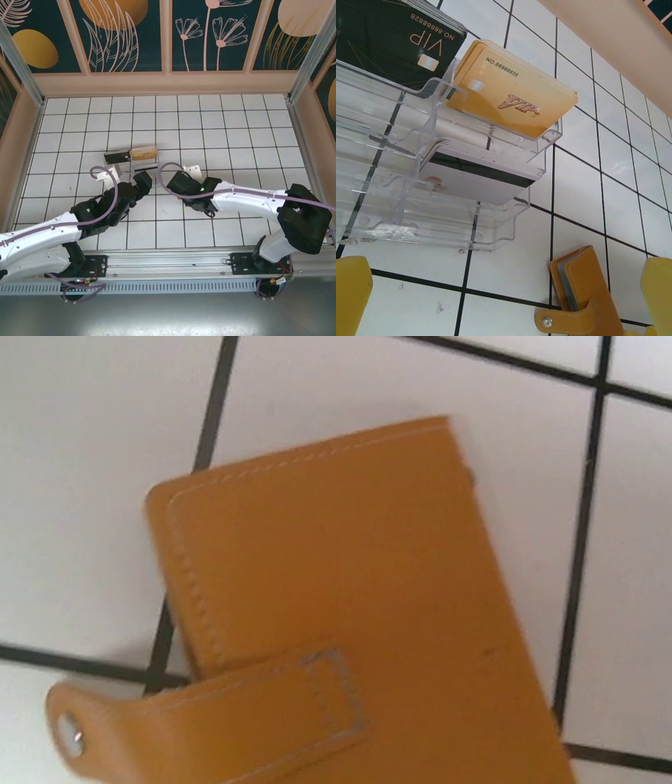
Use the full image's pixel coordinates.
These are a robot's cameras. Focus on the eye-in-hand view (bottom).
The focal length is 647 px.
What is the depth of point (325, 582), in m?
0.137
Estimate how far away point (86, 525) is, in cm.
14.9
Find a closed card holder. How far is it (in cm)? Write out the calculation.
Pixel: (351, 602)
Edges: (97, 780), (522, 635)
Span in the image = sqrt((522 - 97)^2 + (780 - 635)^2) = 449 px
Real span: about 9.9 cm
Depth = focal length * real span / span in the image = 647 * 9.9 / 449 = 14.3 cm
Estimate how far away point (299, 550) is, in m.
0.137
